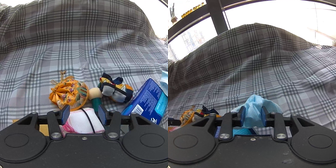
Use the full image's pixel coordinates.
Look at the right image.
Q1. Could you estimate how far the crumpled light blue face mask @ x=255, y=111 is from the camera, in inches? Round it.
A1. approx. 5 inches

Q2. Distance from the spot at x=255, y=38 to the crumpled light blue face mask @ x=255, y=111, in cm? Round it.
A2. approx. 38 centimetres

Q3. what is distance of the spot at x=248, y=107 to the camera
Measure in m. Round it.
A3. approx. 0.13 metres

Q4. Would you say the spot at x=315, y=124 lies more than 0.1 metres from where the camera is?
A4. no

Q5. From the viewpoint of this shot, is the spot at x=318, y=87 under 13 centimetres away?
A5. no

